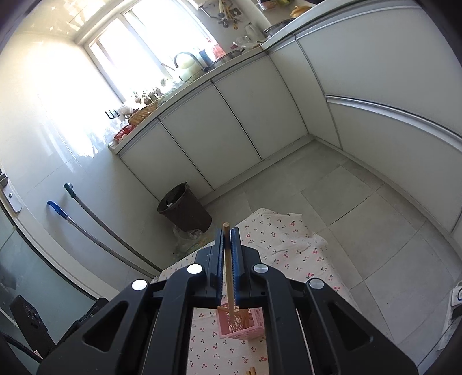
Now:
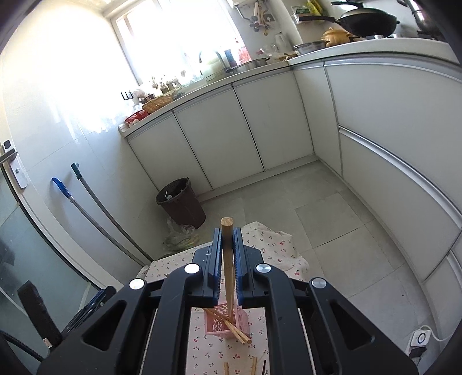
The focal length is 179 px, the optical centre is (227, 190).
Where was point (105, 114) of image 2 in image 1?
[92, 134]
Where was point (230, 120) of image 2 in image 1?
[217, 116]
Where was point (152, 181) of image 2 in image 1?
[151, 192]
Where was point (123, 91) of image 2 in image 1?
[108, 111]
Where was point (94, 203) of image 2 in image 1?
[93, 221]
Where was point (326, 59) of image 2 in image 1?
[296, 32]
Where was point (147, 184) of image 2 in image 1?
[146, 196]
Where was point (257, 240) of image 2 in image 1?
[265, 225]
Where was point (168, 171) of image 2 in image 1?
[165, 180]
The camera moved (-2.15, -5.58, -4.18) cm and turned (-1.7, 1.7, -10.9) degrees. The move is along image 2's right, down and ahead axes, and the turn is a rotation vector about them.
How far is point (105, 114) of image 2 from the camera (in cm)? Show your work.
In image 1: (92, 134)
Lens distortion: too large to triangulate
Estimated depth ≈ 88.7 cm
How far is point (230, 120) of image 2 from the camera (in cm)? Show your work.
In image 1: (217, 116)
Lens distortion: too large to triangulate
Estimated depth ≈ 105.3 cm
